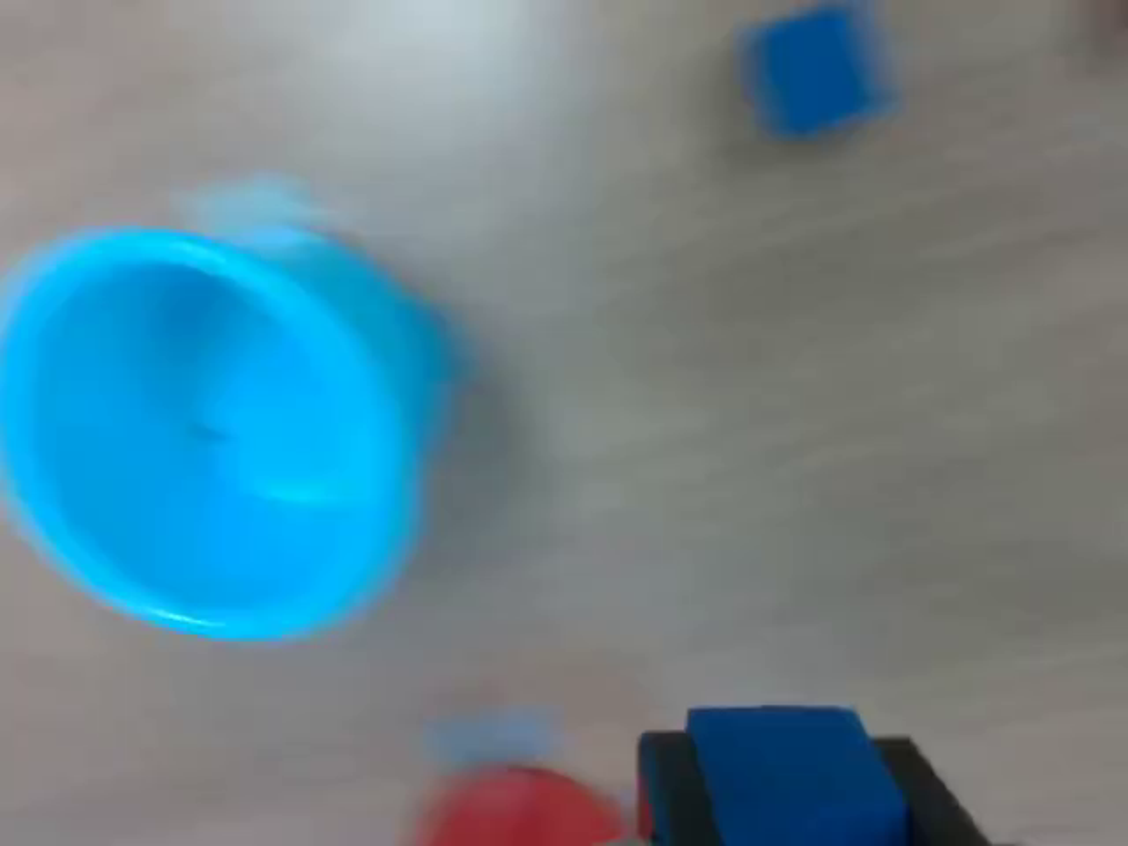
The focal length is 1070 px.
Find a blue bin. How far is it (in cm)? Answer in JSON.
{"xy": [224, 409], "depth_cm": 32.0}
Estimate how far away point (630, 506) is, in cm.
32.0
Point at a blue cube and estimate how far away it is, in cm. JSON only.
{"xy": [797, 776], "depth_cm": 14.3}
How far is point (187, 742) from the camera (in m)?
0.37
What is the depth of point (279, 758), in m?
0.37
